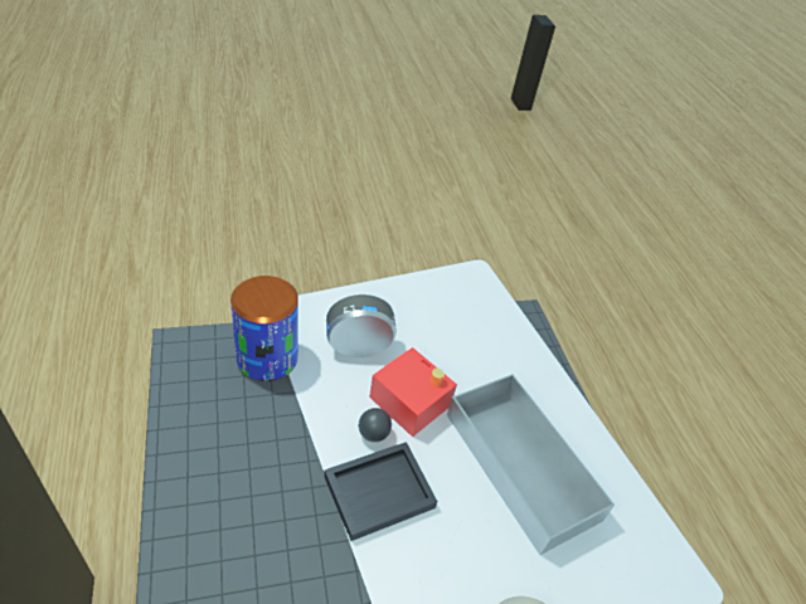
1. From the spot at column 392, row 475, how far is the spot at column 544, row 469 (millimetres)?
174
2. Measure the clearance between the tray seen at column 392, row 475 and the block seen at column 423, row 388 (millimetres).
18
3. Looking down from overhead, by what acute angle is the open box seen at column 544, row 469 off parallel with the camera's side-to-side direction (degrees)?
62
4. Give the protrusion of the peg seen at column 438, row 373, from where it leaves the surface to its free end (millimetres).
16
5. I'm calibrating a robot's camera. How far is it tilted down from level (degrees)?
45
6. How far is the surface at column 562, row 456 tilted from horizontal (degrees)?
89
